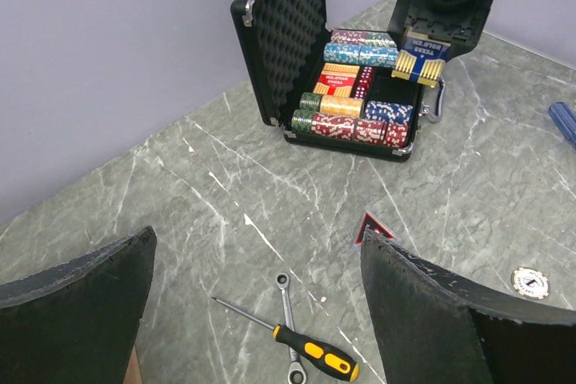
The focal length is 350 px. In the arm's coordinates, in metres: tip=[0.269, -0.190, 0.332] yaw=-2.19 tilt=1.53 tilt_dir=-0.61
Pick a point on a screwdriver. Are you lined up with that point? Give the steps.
Screwdriver: pixel (326, 356)
Going straight down, the gripper lands at: (308, 370)
Offset right in the image ≈ 0.021 m
Offset up in the image ≈ 0.008 m
Image right, in the arm's axes = (cos(yaw), sin(yaw)) = (cos(-2.19), sin(-2.19)) = (-0.580, -0.814)
Image up, in the arm's axes = (-sin(yaw), cos(yaw)) = (0.814, -0.580)
Move = offset right * image right + offset up * image up = 0.021 * (-0.580, -0.814) + 0.008 * (0.814, -0.580) = (-0.006, -0.022) m
Target = tip + move = (0.269, -0.190) + (-0.006, -0.022) = (0.263, -0.212) m
Distance to move = sqrt((-0.006)^2 + (-0.022)^2) = 0.023 m
Lined up (within 0.02 m)? 0.023 >= 0.02, so no
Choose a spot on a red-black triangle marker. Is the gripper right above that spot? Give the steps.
Red-black triangle marker: pixel (370, 218)
Going straight down, the gripper lands at: (308, 370)
Offset right in the image ≈ 0.098 m
Offset up in the image ≈ 0.191 m
Image right, in the arm's axes = (cos(yaw), sin(yaw)) = (cos(-2.19), sin(-2.19)) = (-0.580, -0.814)
Image up, in the arm's axes = (-sin(yaw), cos(yaw)) = (0.814, -0.580)
Move = offset right * image right + offset up * image up = 0.098 * (-0.580, -0.814) + 0.191 * (0.814, -0.580) = (0.099, -0.191) m
Target = tip + move = (0.269, -0.190) + (0.099, -0.191) = (0.368, -0.381) m
Distance to move = sqrt(0.099^2 + (-0.191)^2) = 0.215 m
Lined up (within 0.02 m)? 0.215 >= 0.02, so no
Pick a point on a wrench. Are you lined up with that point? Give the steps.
Wrench: pixel (281, 283)
Going straight down, the gripper lands at: (308, 370)
Offset right in the image ≈ -0.032 m
Offset up in the image ≈ 0.105 m
Image right, in the arm's axes = (cos(yaw), sin(yaw)) = (cos(-2.19), sin(-2.19)) = (-0.580, -0.814)
Image up, in the arm's axes = (-sin(yaw), cos(yaw)) = (0.814, -0.580)
Move = offset right * image right + offset up * image up = -0.032 * (-0.580, -0.814) + 0.105 * (0.814, -0.580) = (0.104, -0.035) m
Target = tip + move = (0.269, -0.190) + (0.104, -0.035) = (0.373, -0.225) m
Distance to move = sqrt(0.104^2 + (-0.035)^2) = 0.110 m
Lined up (within 0.02 m)? 0.110 >= 0.02, so no
